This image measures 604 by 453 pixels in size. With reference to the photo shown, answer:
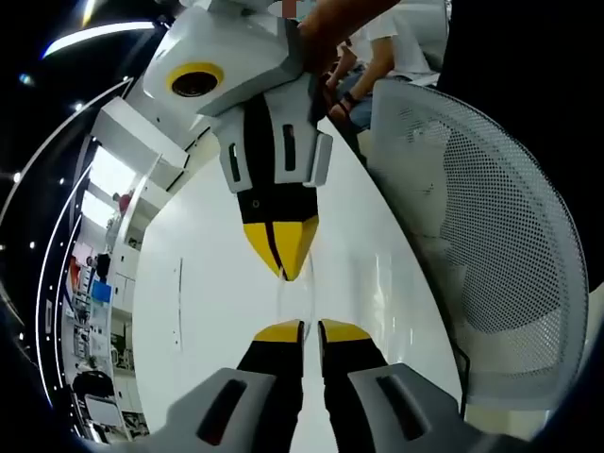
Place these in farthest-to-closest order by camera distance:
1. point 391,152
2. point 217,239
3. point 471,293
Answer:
point 217,239
point 391,152
point 471,293

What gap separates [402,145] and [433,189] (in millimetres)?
76

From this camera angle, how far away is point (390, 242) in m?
0.273

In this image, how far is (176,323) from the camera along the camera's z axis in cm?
43.9

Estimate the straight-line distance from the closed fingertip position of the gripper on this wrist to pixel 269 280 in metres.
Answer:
0.237

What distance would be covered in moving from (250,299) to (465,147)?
406 millimetres

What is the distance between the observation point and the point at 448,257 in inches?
8.62

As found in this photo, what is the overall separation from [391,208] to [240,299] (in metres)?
0.331

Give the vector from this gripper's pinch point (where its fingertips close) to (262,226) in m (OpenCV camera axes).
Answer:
(-0.028, -0.051, 0.008)

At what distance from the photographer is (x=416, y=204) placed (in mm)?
265

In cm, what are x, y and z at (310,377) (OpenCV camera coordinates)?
(0.3, 22.2, 23.4)

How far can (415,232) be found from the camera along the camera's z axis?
274 mm

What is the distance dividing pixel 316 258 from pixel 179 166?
418.4cm

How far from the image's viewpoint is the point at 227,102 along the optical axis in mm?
98

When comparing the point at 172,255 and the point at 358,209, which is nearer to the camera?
the point at 358,209

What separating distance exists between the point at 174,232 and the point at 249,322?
1.880 feet

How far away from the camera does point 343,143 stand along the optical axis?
1.343ft

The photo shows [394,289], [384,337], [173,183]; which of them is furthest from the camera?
[173,183]

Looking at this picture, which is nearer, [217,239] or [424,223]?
[424,223]

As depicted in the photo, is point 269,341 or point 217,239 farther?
point 217,239

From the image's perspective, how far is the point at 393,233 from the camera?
0.905 feet

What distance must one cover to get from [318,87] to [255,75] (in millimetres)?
39

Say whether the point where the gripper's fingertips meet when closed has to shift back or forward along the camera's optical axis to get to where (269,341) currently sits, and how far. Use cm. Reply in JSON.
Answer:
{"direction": "back", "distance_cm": 4.4}

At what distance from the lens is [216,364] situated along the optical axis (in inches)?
12.44

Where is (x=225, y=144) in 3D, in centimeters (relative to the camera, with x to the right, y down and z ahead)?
(-5.9, -5.8, 12.4)

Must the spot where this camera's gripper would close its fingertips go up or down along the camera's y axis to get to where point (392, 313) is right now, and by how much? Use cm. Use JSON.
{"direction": "down", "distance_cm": 6.2}

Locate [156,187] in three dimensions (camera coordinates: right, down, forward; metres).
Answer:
(-2.507, -0.666, 2.547)
